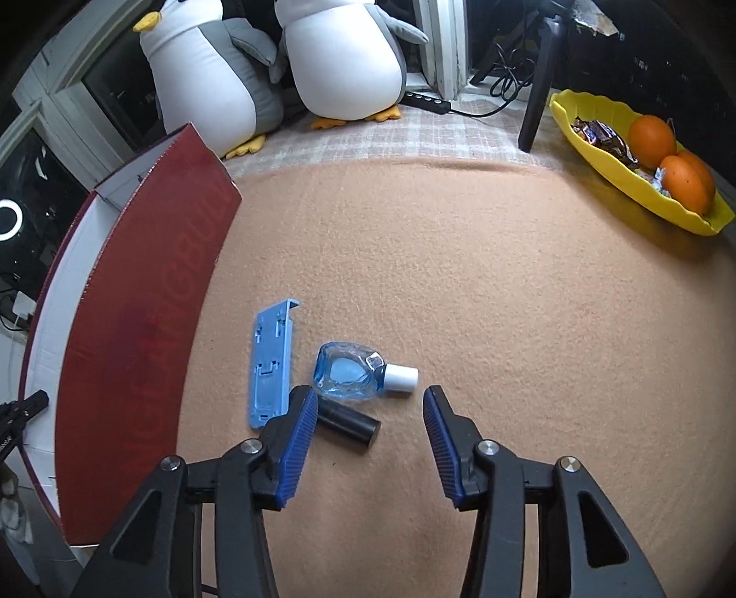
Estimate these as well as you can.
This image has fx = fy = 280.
What distance separates the point at (494,364) from the point at (359,123)? (Unit: metres) Just the number. 0.289
How far into the scene is the point at (435,293), counting from the camera? (Unit: metres) Just the number. 0.171
Tell me the distance from the viewpoint to the point at (494,364). (Unit: metres) Just the number. 0.148
Tell me the distance between the point at (234,342) and the point at (435,293). (Unit: metres) Just the number. 0.140
Can you tell how far the point at (234,342) is from the camera? (Unit: metres) Just the number. 0.183
Estimate depth: the point at (359,123). (Unit: metres) Just the number. 0.269
